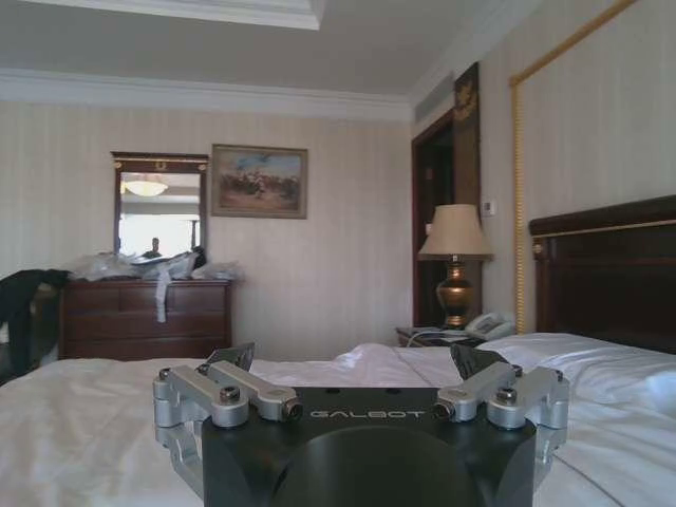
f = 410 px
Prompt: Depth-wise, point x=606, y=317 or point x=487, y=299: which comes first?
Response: Point x=606, y=317.

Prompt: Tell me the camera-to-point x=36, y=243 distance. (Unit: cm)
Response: About 323 cm.

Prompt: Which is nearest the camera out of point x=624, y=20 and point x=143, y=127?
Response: Point x=624, y=20.

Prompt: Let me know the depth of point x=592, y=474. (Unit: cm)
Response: About 57 cm.

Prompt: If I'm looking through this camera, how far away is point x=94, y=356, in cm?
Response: About 285 cm.

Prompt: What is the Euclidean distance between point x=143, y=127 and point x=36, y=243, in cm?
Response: About 125 cm.

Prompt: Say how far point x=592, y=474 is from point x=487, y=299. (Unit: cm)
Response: About 205 cm.

